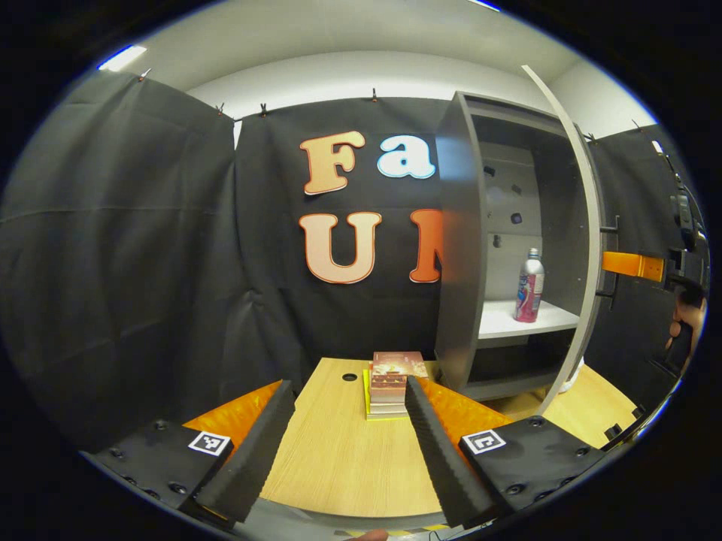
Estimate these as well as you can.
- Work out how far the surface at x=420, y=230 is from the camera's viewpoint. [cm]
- Depth: 88 centimeters.
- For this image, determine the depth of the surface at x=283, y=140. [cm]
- 90 centimeters or so.
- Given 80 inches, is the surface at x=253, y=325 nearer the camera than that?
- Yep
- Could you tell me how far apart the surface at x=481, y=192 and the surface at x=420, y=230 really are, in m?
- My estimate is 0.48 meters.
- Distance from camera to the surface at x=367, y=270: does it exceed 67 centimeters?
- Yep
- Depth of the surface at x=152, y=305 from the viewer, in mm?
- The surface at x=152, y=305 sits about 515 millimeters away.
